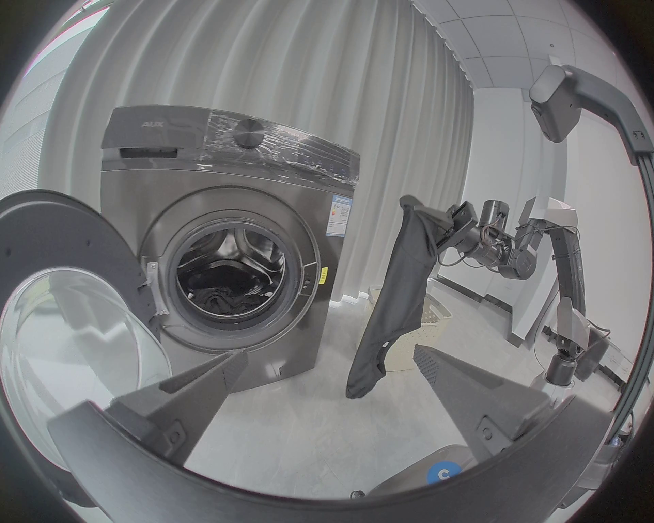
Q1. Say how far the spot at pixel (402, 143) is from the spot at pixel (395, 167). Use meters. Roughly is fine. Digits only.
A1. 0.19

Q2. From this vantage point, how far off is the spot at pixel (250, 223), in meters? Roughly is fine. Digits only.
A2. 0.36

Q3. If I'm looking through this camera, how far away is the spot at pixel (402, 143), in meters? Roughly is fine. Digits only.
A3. 1.02

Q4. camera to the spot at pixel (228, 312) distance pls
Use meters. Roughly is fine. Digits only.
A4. 0.52

